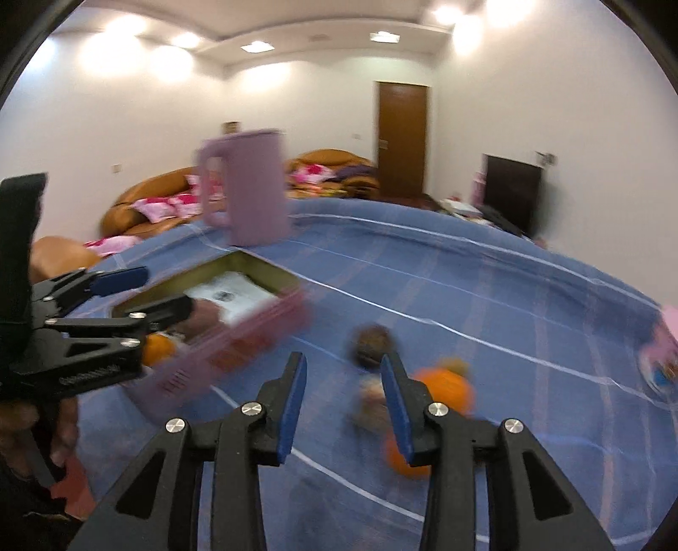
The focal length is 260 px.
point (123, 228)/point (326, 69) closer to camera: point (123, 228)
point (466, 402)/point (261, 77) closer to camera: point (466, 402)
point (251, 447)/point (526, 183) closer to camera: point (251, 447)
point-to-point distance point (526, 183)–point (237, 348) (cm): 171.1
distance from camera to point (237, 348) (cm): 20.3
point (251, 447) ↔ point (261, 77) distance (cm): 495.0
